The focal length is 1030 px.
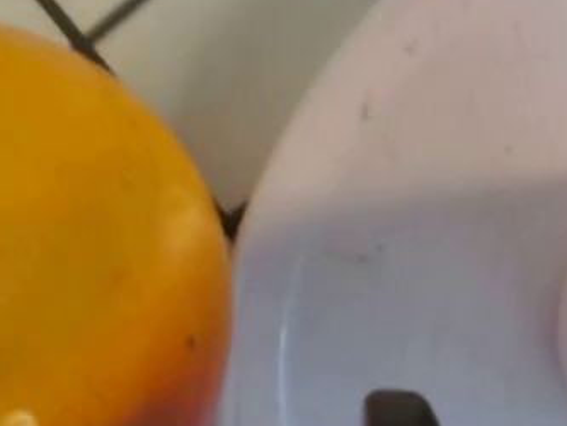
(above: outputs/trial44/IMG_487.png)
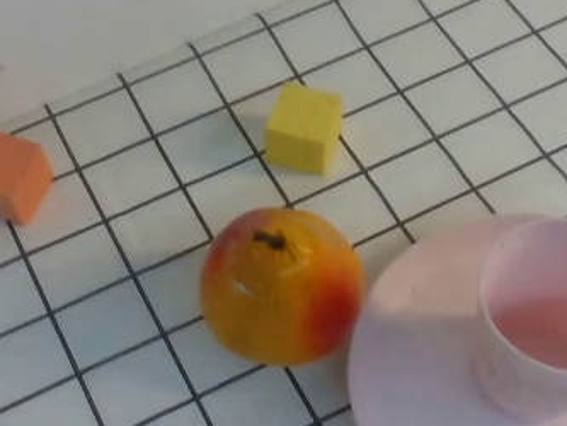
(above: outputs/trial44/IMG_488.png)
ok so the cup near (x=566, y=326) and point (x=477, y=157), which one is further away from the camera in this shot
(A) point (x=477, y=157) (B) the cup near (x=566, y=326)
A
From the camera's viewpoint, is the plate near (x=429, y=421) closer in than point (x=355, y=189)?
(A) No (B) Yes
B
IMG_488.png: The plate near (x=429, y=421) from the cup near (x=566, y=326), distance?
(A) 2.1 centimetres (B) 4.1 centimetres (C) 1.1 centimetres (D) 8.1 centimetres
D
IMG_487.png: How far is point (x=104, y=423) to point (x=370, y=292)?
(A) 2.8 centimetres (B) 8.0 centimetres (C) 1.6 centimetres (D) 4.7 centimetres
B
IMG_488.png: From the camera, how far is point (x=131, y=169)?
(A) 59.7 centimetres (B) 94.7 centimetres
A
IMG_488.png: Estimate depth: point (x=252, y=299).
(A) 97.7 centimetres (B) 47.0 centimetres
B
